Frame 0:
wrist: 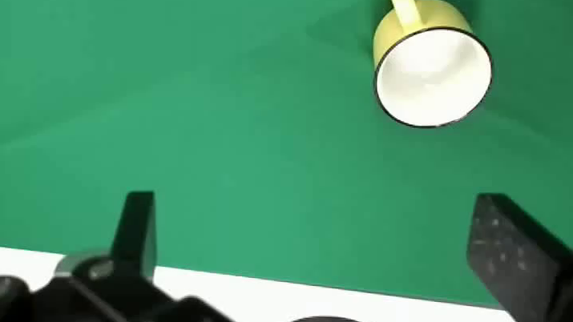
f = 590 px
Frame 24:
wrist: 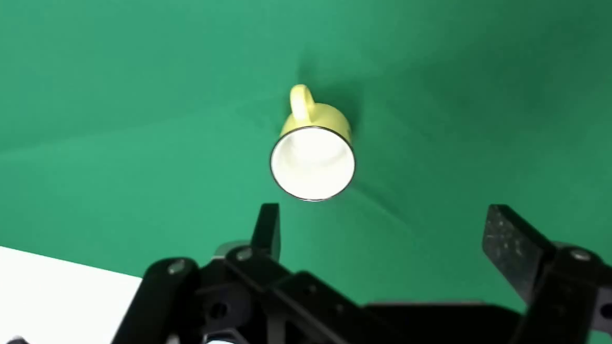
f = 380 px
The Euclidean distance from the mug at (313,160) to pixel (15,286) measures 0.63 m.
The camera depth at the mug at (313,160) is 0.48 m.
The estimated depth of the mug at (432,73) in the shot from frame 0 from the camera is 0.58 m.
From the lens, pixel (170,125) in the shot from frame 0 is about 0.66 m away.
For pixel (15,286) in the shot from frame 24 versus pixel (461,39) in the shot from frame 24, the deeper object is pixel (15,286) in the shot from frame 24.
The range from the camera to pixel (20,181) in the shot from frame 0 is 0.72 m.
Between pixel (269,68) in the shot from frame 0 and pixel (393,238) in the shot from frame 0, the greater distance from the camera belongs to pixel (393,238) in the shot from frame 0.
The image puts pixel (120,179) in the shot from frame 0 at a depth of 0.71 m.
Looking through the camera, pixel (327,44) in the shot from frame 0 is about 0.59 m away.
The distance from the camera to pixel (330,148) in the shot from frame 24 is 0.48 m.
